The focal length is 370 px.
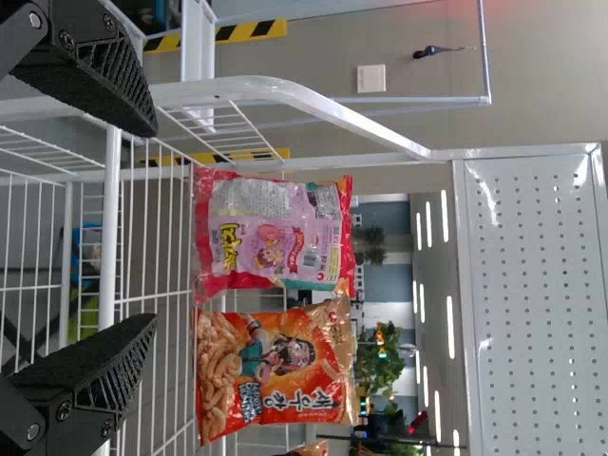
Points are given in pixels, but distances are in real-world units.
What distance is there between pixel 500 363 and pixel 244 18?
174.0 centimetres

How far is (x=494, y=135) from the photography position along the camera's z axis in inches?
57.00

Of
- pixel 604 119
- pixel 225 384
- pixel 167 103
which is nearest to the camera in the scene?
pixel 167 103

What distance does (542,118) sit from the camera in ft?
4.654

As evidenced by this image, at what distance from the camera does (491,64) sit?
148.4cm

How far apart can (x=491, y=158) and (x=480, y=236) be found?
10.8cm

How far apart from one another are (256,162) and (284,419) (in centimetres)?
35.9

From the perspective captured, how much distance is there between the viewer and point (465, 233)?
0.514m

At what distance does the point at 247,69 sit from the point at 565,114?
1314mm

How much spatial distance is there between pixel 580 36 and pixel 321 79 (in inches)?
39.96

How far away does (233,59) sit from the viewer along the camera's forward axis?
171.0cm

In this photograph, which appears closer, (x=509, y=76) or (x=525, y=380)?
(x=525, y=380)

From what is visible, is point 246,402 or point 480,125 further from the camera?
point 480,125

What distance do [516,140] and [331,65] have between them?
31.94 inches

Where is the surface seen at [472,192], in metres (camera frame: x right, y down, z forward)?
(0.235, -0.044, 0.516)

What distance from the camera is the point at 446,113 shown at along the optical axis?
1492 mm

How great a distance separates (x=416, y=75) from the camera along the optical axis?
60.19 inches

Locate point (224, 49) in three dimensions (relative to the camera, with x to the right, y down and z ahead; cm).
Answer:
(-36.6, -81.2, 172.5)

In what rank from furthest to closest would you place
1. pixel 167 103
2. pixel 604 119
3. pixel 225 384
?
pixel 604 119 > pixel 225 384 > pixel 167 103

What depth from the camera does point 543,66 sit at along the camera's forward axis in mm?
1443

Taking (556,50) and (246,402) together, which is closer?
(246,402)

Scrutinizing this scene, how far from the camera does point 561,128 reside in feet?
4.594

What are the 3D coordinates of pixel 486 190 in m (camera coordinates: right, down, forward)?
(0.253, -0.047, 0.513)
